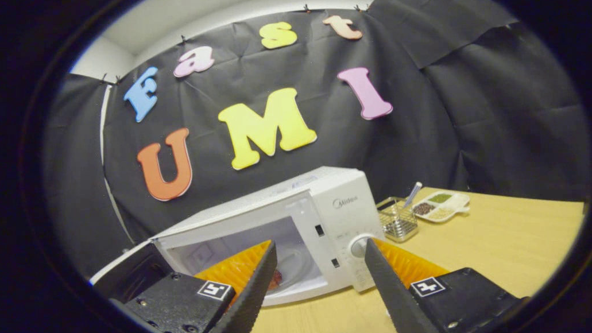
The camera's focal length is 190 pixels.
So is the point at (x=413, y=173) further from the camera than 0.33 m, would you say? yes
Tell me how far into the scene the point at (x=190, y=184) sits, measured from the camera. The depth is 0.674 m.
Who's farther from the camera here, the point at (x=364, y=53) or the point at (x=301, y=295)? The more distant is the point at (x=364, y=53).
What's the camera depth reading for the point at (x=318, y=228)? Approximately 0.268 m.
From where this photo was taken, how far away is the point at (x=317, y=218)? Roughly 0.266 m.
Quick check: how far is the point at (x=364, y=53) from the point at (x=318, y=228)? Around 0.950 m.
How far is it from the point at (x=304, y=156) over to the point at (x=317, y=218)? Just about 0.460 m.
